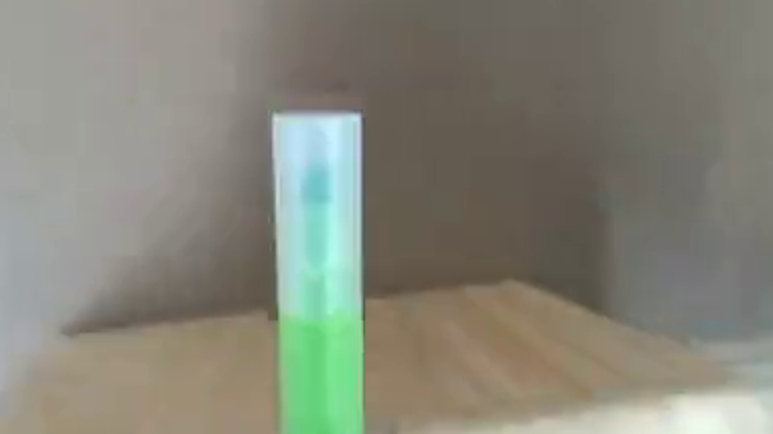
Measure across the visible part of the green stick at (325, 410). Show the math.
Actual size ≈ 1.5 cm
Endpoints: (278, 410), (361, 410)
Size in pixels = 361 - 278 = 83 px
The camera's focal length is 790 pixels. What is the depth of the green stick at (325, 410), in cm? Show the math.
Depth = focal length · actual size / size in pixels = 790 · 1.5 / 83 = 14.3 cm
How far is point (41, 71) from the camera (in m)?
0.40
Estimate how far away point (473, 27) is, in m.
0.43
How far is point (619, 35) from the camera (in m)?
0.45
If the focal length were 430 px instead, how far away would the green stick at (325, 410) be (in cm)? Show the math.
Depth = focal length · actual size / size in pixels = 430 · 1.5 / 83 = 7.8 cm
